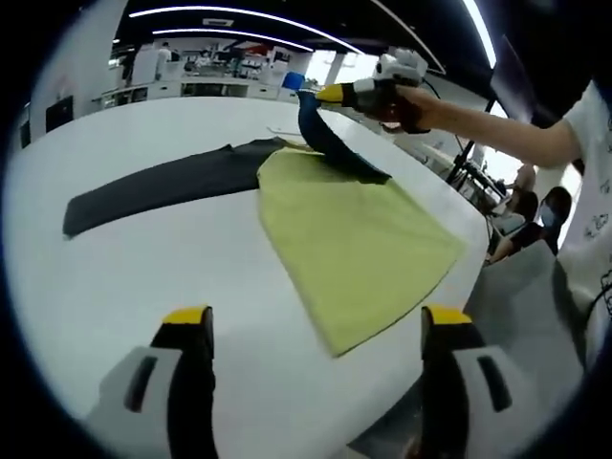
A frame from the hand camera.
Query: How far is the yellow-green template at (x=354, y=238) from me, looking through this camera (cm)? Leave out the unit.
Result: 26.1
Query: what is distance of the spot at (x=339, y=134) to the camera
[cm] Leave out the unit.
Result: 70.8
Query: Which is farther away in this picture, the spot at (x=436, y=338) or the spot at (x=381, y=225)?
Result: spot at (x=381, y=225)
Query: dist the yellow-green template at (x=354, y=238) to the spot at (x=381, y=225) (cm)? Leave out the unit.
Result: 7.0
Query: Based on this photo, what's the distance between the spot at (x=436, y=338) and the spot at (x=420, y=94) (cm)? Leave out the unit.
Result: 35.2
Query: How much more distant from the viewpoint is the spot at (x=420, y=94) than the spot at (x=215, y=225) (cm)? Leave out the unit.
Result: 4.8
